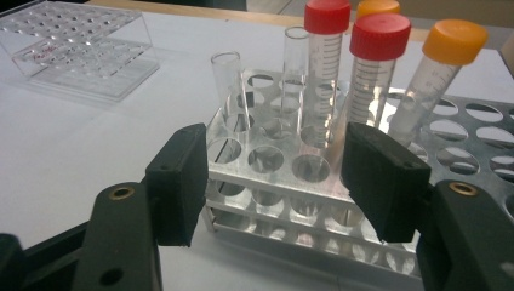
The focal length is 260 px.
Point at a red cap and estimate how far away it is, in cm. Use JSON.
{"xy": [381, 32], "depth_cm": 9.5}
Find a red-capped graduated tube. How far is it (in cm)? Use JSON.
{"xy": [327, 12], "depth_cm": 11.5}
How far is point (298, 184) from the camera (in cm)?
12.6
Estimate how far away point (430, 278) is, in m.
0.07
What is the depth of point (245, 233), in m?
0.17
